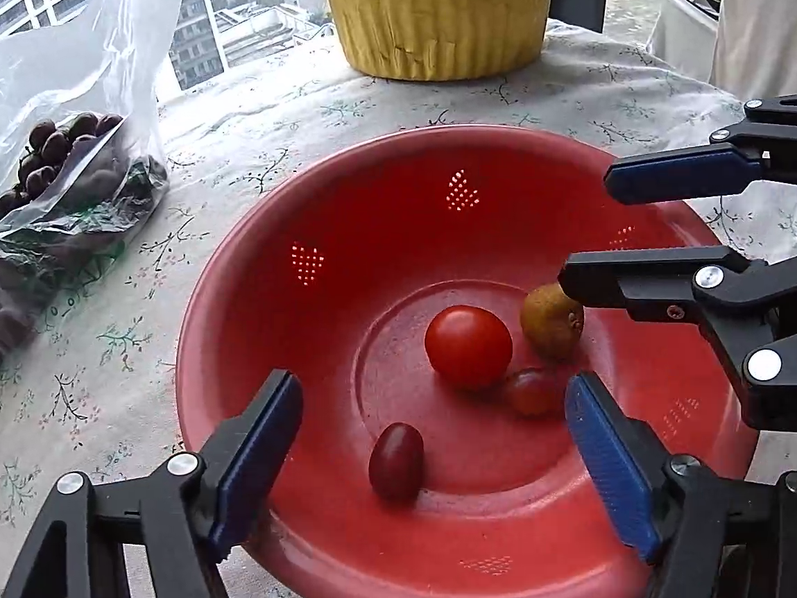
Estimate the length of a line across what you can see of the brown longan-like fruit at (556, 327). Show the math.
Actual size: about 2.9 cm
Edge pixels: (524, 298), (577, 346)
Apparent size = sqrt((577 - 524)^2 + (346 - 298)^2) = 72 px
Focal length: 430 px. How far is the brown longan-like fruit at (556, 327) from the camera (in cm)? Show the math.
Distance from the camera = focal length * actual size / apparent size = 430 * 2.9 / 72 = 17.3 cm
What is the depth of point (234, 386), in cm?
12.5
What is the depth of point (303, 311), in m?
0.17
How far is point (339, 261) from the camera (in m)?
0.19
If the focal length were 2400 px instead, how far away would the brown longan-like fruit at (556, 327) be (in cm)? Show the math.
Distance from the camera = focal length * actual size / apparent size = 2400 * 2.9 / 72 = 96.7 cm
